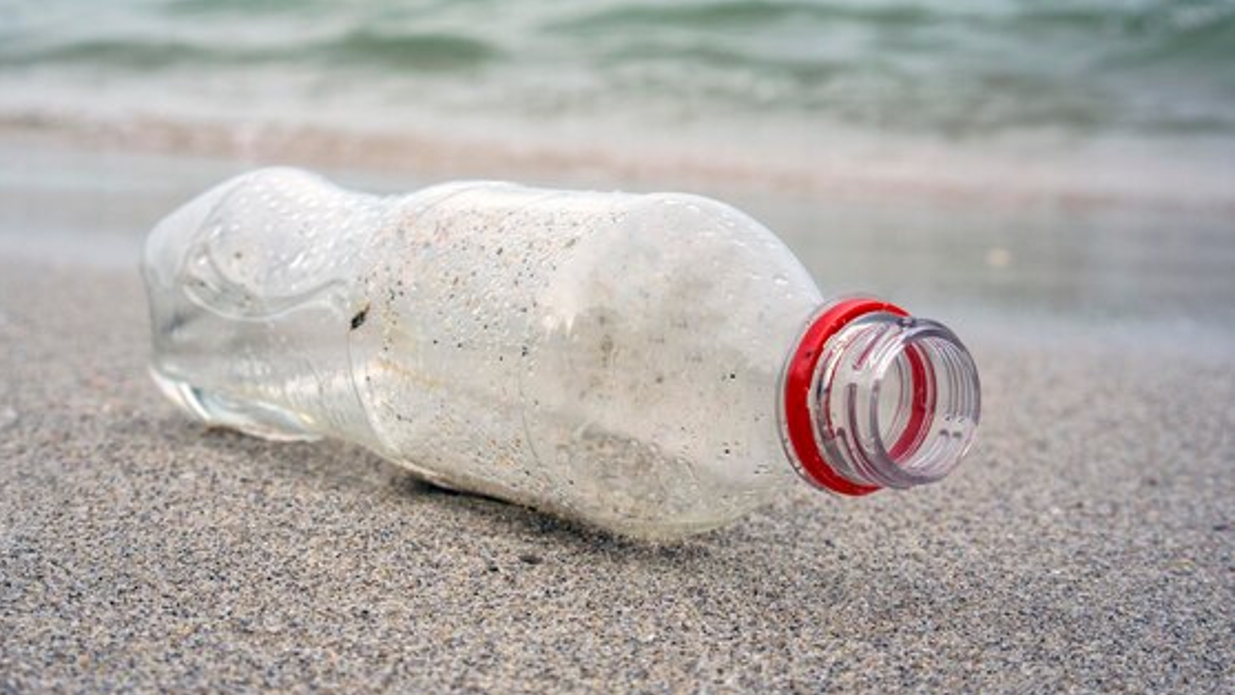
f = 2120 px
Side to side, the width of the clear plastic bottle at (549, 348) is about 2.1in.
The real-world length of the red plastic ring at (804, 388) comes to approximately 1.1in.
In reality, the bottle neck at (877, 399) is 1.1in wide.
